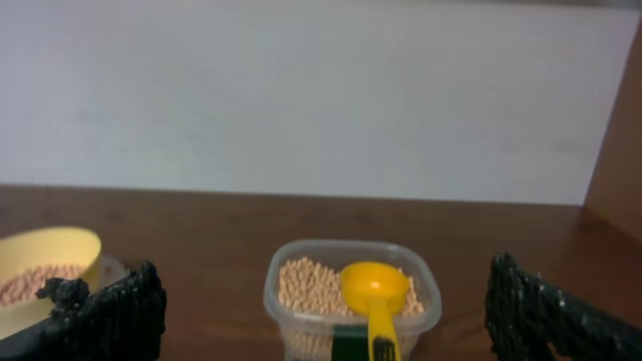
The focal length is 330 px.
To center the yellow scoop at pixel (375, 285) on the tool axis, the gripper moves 57 millimetres to the right and 161 millimetres down.
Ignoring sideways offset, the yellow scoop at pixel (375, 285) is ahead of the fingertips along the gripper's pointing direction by 180 millimetres.
